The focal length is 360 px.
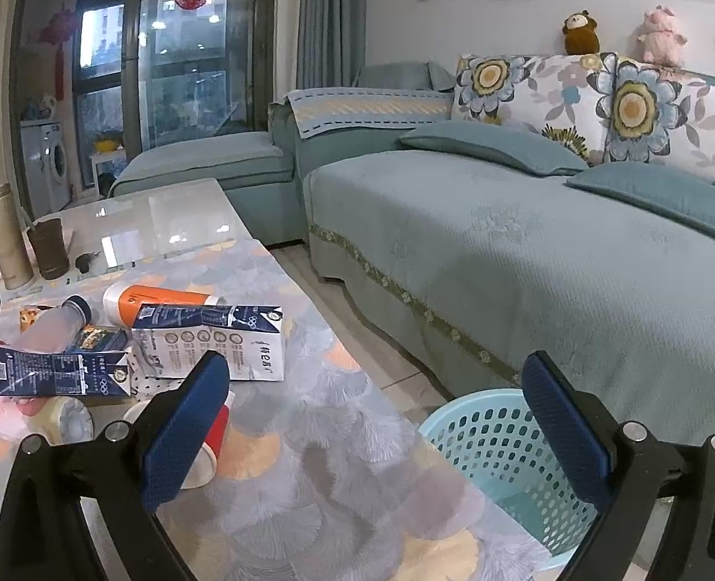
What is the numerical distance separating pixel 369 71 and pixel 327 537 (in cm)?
237.7

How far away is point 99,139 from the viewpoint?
2602 mm

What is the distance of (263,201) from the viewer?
1307 mm

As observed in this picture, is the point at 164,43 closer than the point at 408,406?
No

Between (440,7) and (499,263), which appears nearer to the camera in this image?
(499,263)

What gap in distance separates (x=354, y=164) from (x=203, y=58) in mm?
1842

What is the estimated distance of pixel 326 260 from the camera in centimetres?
117.1

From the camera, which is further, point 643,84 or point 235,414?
point 643,84

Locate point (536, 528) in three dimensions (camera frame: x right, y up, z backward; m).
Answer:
(0.255, -0.364, -0.398)

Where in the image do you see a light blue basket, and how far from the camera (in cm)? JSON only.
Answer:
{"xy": [503, 456], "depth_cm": 48.6}

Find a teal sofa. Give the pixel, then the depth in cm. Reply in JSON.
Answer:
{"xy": [585, 259], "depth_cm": 44.0}

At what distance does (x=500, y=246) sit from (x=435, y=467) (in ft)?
1.297

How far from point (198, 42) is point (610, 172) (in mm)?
2498

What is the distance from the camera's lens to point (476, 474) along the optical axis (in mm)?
504

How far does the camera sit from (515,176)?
77.2cm

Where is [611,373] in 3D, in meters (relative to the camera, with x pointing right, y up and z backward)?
(0.333, -0.119, -0.379)

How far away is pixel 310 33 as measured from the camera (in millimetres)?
1912

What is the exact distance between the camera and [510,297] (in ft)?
1.684

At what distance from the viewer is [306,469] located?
0.221 metres
